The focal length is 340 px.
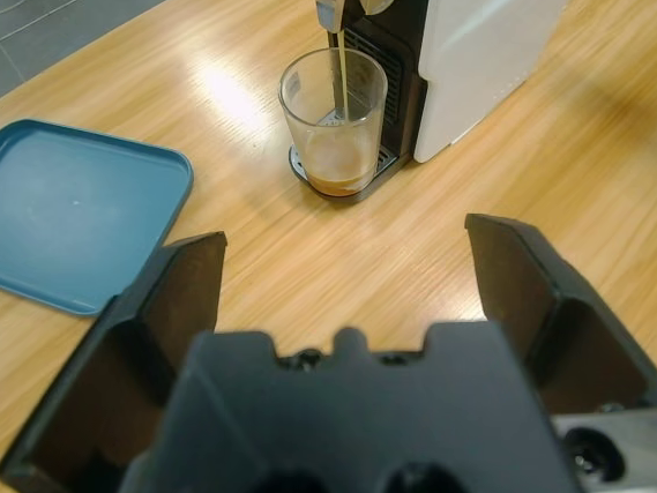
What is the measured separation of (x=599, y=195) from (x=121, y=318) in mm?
371

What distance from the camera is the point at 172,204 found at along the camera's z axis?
329 mm

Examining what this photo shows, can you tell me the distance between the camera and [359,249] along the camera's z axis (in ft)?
0.98

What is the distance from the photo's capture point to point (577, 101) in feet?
1.14

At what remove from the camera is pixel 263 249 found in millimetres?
305

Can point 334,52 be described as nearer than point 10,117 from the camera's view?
Yes

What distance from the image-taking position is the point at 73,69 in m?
0.42

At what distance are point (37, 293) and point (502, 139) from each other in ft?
1.47

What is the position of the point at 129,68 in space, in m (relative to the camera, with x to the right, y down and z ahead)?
(-0.232, -0.208, 0.416)

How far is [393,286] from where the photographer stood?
281mm

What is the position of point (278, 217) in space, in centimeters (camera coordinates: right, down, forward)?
(-4.5, -2.6, 31.7)

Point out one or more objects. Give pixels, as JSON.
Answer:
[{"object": "clear glass", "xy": [335, 119]}]

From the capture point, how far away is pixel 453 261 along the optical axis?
0.938 ft

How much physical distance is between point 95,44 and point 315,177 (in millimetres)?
372

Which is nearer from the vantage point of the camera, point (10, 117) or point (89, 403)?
point (89, 403)

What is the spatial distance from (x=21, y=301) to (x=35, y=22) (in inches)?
86.98

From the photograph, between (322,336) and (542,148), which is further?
(542,148)

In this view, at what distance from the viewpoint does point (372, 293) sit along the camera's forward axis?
0.28 m
